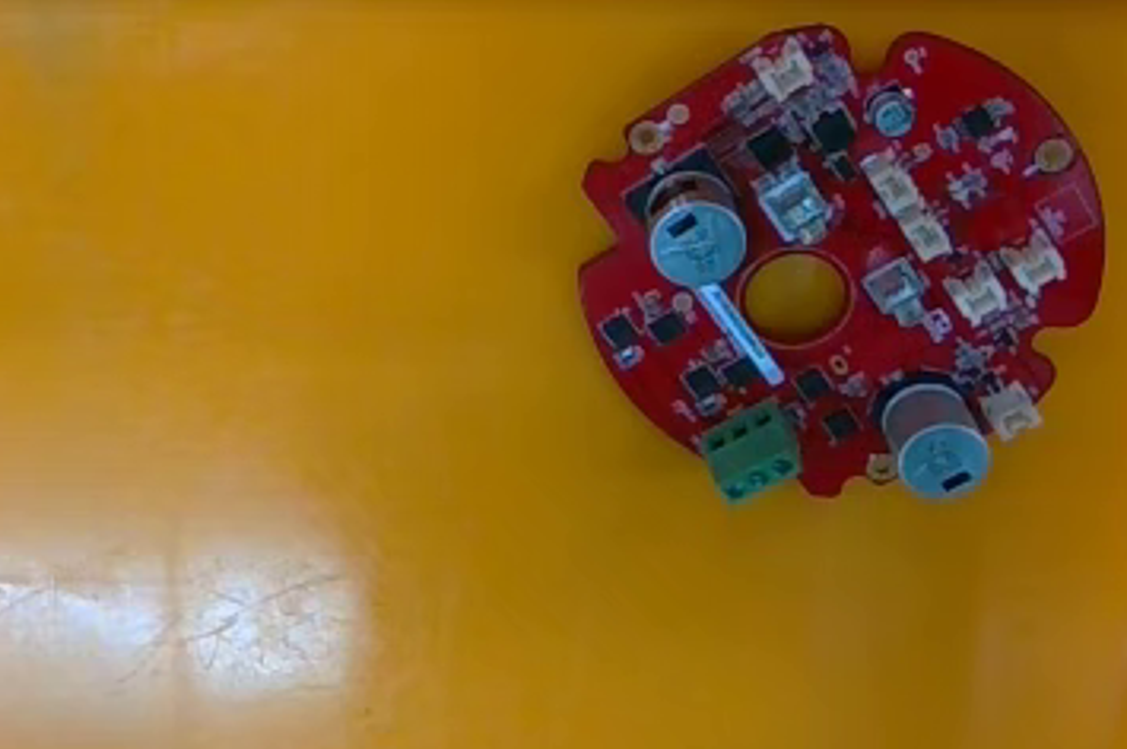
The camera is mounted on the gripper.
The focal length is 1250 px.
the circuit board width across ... 9.1 cm
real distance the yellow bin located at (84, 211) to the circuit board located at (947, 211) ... 15.5 cm
